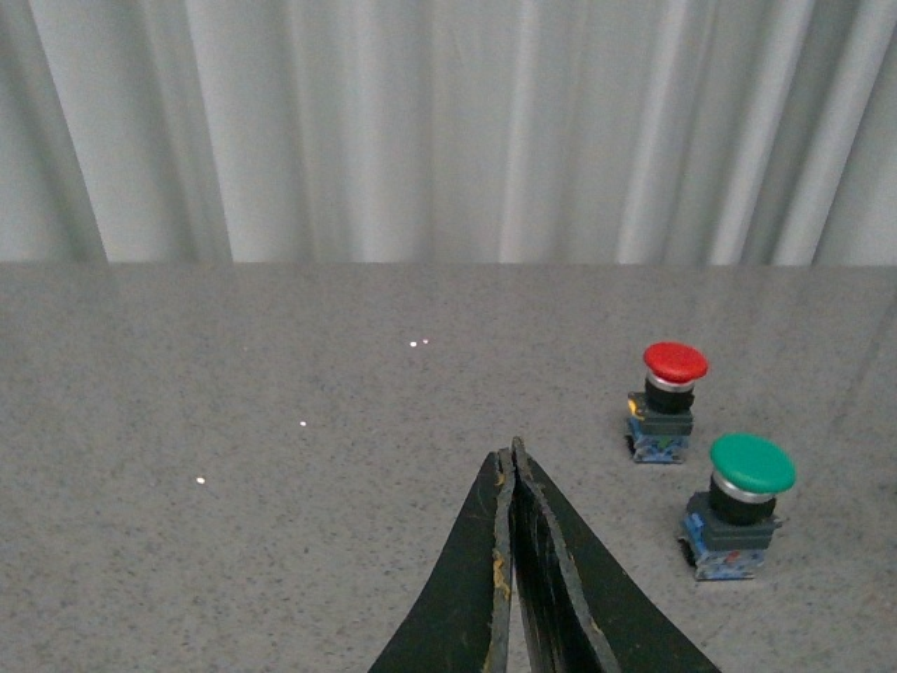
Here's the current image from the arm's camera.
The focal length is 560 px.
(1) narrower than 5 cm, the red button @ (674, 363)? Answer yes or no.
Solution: yes
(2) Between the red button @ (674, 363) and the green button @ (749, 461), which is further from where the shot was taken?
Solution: red button
